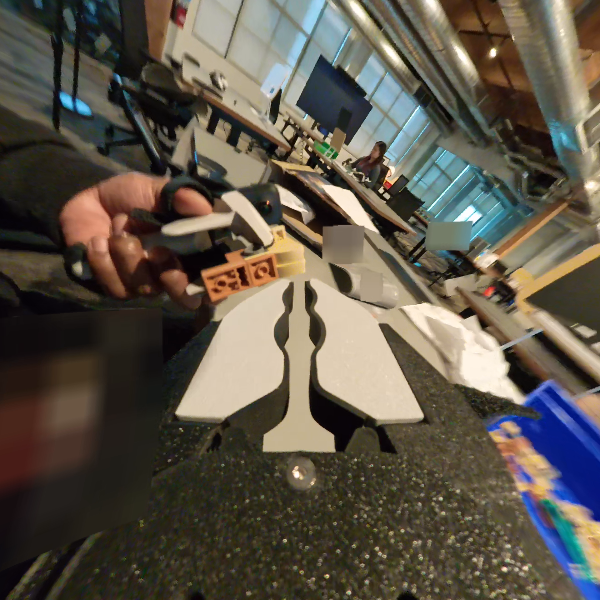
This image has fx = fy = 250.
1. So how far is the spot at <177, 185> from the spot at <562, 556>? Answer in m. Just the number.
0.427
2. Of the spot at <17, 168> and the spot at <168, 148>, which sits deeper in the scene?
spot at <168, 148>
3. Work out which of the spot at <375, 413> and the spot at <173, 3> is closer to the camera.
spot at <375, 413>
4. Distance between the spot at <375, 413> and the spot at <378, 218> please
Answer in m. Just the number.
3.226
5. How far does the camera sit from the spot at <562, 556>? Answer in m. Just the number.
0.214
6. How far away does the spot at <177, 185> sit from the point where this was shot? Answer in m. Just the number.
0.169
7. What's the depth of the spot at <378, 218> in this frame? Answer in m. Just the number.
2.994
